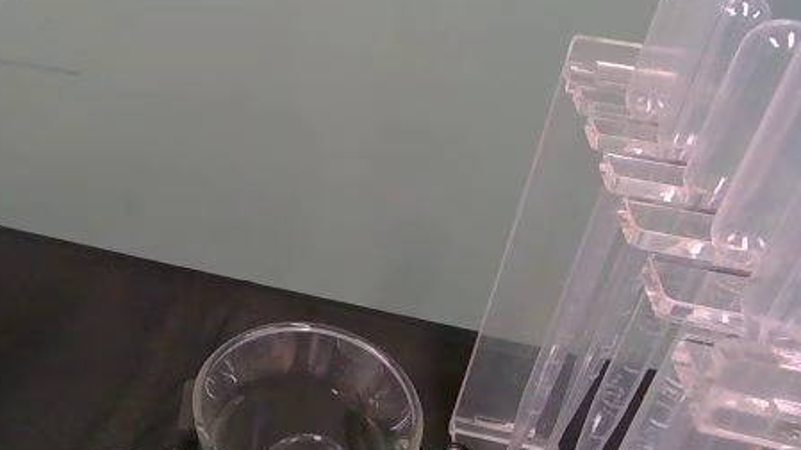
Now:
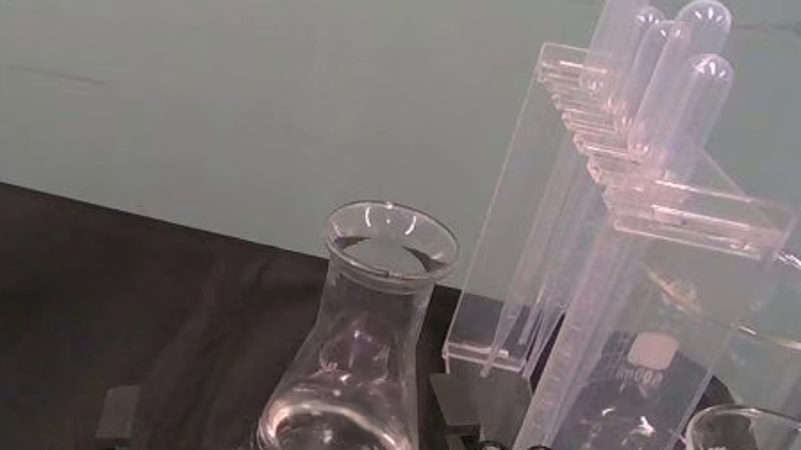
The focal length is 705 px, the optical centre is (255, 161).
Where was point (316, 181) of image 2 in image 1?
[321, 174]
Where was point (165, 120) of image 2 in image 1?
[148, 111]
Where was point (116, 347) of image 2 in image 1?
[31, 438]
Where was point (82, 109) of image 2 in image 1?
[58, 102]
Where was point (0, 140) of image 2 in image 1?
out of view
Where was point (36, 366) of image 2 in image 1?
out of view
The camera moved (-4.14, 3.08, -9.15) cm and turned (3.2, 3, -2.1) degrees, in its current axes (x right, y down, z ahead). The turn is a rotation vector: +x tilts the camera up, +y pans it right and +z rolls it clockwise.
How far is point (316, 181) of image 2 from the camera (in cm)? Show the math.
In image 1: (321, 174)
Lens distortion: small
Without the rotation = (321, 174) rotated by (-3.2, -3, 2.1) degrees = (283, 215)
Shift in y = 215 - 181 = 34 px
Pixels from centre = 215 - 161 = 54 px
Depth = (focal length · move down - pixels from centre · move ahead) / shift = (705 · 3.08 - 54 · (-9.15)) / 34 = (2171.4 - (-494.1)) / 34 = 2665.5 / 34 = 78.4 cm
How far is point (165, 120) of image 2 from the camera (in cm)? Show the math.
In image 1: (148, 111)
Lens distortion: small
Without the rotation = (148, 111) rotated by (-3.2, -3, 2.1) degrees = (111, 146)
Shift in x = 111 - 165 = -54 px
Pixels from centre = 111 - 255 = -144 px
Depth = (focal length · move right - pixels from centre · move ahead) / shift = (705 · (-4.14) - (-144) · (-9.15)) / (-54) = (-2918.7 - 1317.6) / (-54) = -4236.3 / (-54) = 78.5 cm
